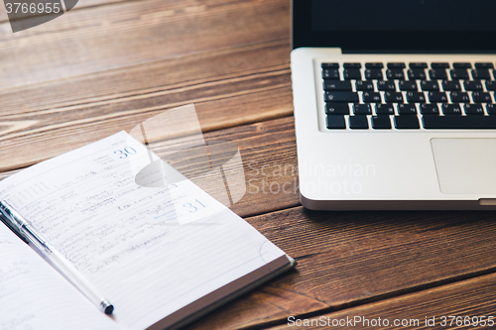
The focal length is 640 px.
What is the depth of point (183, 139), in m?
0.55
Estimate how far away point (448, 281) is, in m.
0.45
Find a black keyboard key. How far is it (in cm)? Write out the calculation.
Position in the image: (341, 96)
Edge pixels: (324, 96), (358, 98)
Span in the image = √((358 - 324)² + (98 - 96)²) = 34 px
Actual span ≈ 2.8 cm
Distance = focal length × actual span / span in the image = 640 × 2.8 / 34 = 52.7 cm
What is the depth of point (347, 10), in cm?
55.1
